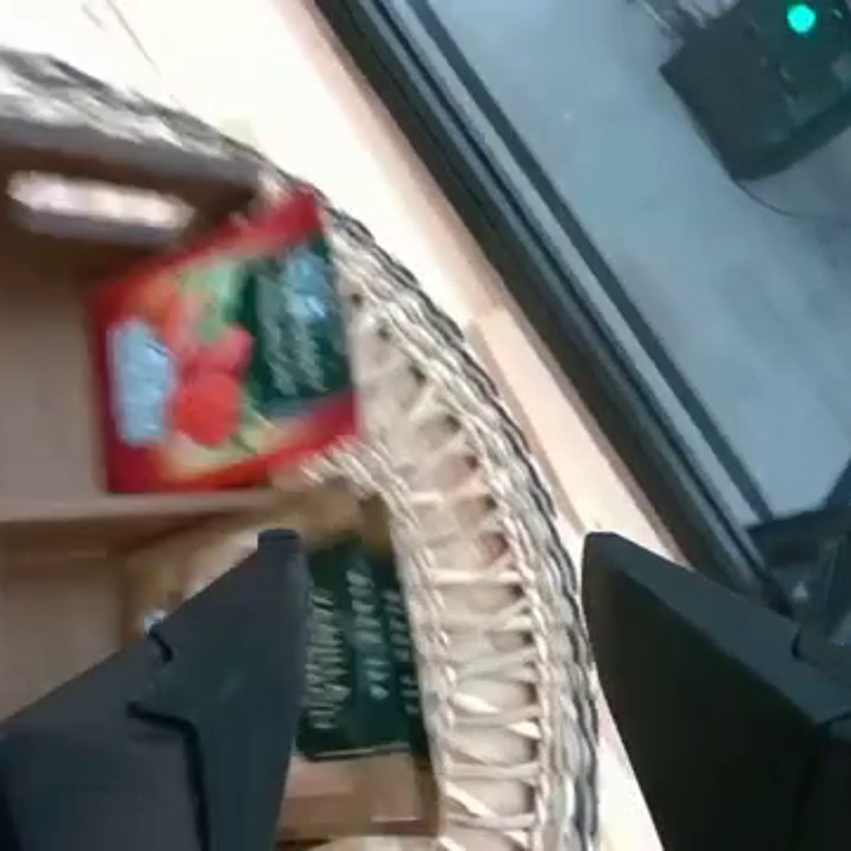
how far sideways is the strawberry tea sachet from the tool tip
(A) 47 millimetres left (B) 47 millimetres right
A
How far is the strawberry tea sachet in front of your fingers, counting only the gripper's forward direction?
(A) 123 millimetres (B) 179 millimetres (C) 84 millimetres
C
